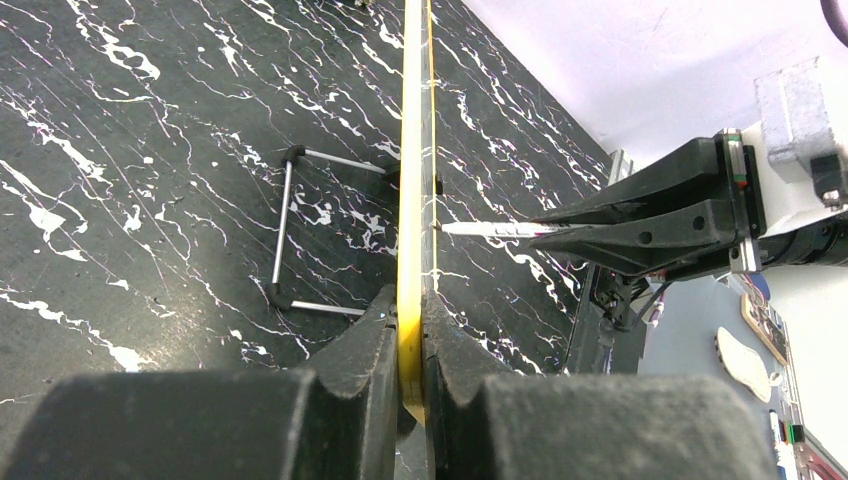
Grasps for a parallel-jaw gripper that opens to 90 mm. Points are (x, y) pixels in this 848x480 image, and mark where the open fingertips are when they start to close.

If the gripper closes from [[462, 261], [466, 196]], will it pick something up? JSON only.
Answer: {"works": false, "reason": "slips"}

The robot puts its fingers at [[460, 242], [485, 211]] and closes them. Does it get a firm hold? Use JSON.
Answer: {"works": false, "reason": "finger_hits_object"}

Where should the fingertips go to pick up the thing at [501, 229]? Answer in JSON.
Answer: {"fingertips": [[483, 218], [487, 257]]}

